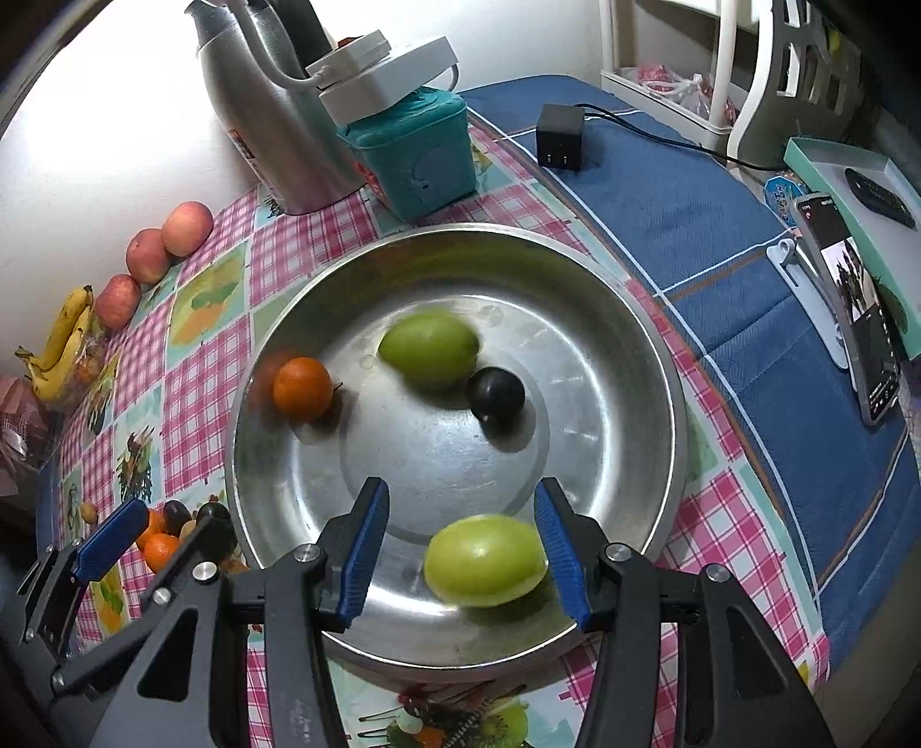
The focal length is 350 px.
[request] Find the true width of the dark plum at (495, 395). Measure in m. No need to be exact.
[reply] 0.03 m
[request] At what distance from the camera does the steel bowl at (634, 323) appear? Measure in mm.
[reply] 150 mm
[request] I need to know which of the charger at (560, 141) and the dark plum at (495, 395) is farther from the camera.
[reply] the charger
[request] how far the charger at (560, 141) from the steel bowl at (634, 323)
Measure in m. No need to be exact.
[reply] 0.18 m
